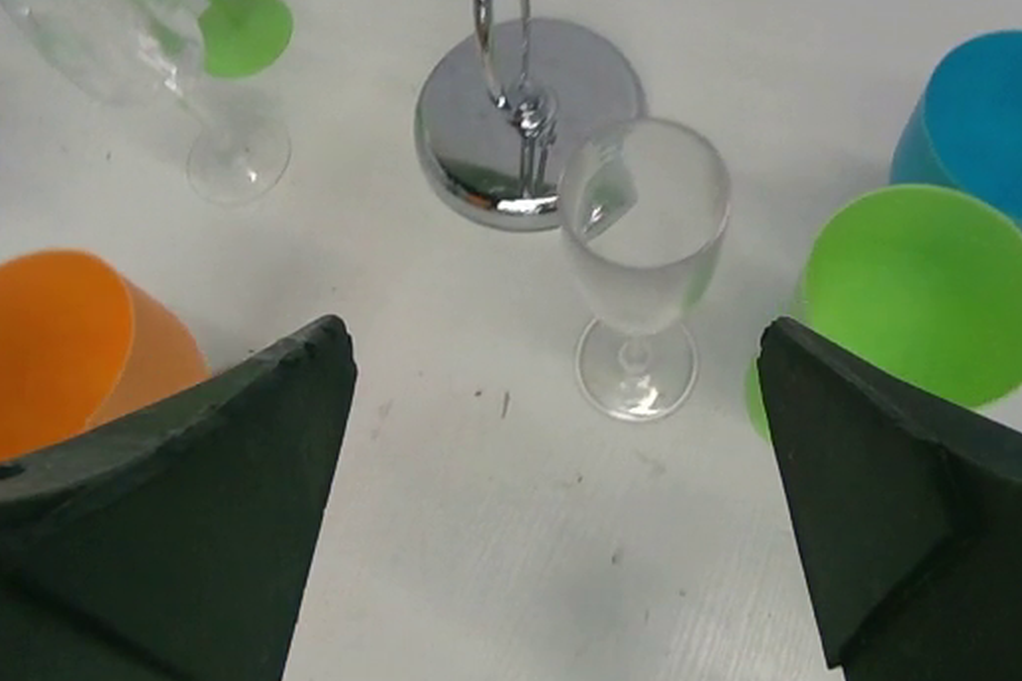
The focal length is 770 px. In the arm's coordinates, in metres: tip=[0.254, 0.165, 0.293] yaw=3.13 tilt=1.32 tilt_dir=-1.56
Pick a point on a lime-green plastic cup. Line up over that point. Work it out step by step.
Lime-green plastic cup: pixel (923, 280)
Where the gripper would land: (605, 502)
Offset right in the picture ≈ 0.132 m
Offset up in the picture ≈ 0.069 m
Picture right, in the arm's axes = (cos(yaw), sin(yaw)) = (cos(3.13), sin(3.13)) = (-1.000, 0.012)
Picture up, in the arm's axes = (-sin(yaw), cos(yaw)) = (-0.012, -1.000)
Move = offset right × picture right + offset up × picture up = 0.132 × (-1.000, 0.012) + 0.069 × (-0.012, -1.000) = (-0.133, -0.067) m
New position = tip + move = (0.254, 0.165) + (-0.133, -0.067) = (0.121, 0.098) m
Distance to move = √((-0.133)² + (-0.067)²) = 0.149 m
Lined up already (within 0.02 m)? 0.149 ≥ 0.02, so no
